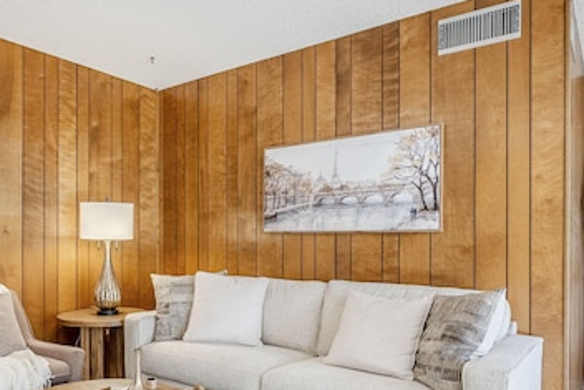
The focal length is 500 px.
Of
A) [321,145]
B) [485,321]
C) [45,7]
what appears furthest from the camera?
[321,145]

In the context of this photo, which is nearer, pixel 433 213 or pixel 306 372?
pixel 306 372

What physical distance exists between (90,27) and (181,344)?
6.73 feet

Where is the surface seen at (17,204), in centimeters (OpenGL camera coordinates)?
(-186, -7, -323)

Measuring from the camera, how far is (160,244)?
421cm

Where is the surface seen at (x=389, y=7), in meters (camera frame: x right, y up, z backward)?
(0.53, 1.04, -3.04)

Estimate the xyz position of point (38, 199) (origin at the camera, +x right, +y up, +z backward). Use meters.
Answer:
(-1.78, -0.04, -3.37)

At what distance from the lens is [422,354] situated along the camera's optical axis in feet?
7.54

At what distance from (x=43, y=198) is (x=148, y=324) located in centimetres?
120

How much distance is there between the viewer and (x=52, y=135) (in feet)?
11.5

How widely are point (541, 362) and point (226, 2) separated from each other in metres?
2.52

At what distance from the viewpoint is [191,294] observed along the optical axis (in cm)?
325

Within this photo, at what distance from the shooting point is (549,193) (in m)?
2.67

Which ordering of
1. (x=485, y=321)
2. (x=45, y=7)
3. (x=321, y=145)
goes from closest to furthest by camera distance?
1. (x=485, y=321)
2. (x=45, y=7)
3. (x=321, y=145)

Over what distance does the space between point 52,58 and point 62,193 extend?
0.96 m

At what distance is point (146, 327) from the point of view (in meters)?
3.10

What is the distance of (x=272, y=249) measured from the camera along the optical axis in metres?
3.60

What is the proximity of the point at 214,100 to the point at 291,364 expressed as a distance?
2.23 metres

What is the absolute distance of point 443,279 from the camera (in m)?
2.94

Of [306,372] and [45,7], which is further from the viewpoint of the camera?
[45,7]

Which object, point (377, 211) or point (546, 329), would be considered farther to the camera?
point (377, 211)

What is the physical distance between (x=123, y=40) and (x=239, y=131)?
1026 mm

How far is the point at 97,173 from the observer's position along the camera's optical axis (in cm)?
379
